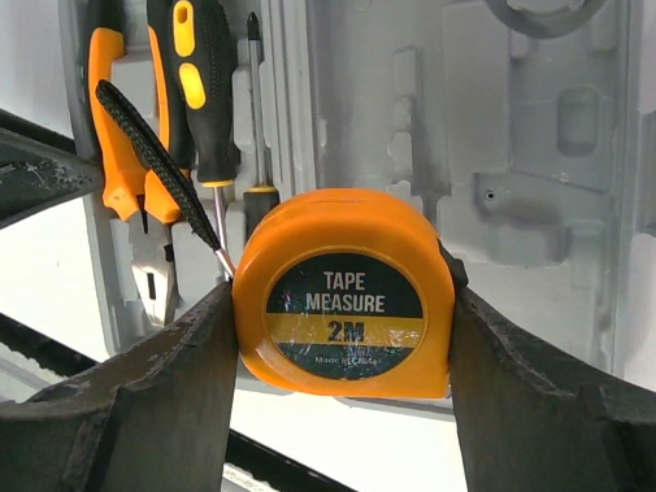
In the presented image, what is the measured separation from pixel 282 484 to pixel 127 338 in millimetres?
116

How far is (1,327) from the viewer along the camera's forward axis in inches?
13.94

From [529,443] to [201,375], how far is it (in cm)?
6.4

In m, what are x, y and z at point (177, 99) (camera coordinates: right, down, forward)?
(-0.067, -0.066, 0.229)

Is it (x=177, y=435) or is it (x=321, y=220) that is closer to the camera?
(x=177, y=435)

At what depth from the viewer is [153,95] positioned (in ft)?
0.79

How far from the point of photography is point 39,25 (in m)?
0.28

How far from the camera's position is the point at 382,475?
0.25 m

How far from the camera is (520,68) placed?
0.605 ft

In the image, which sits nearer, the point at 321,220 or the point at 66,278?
the point at 321,220

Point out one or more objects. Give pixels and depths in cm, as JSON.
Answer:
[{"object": "grey moulded plastic case", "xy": [478, 117], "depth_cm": 19.2}, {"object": "round orange plastic tape measure", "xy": [344, 294], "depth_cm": 13.0}]

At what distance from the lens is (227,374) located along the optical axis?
0.13 m

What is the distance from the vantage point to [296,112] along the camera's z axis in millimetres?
212

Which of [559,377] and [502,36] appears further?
[502,36]

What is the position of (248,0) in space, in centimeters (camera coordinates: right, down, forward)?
(-3.5, -10.8, 22.2)

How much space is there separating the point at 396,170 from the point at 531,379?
0.451 feet

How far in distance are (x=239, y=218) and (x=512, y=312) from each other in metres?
0.13

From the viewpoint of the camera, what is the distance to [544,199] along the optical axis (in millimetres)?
187
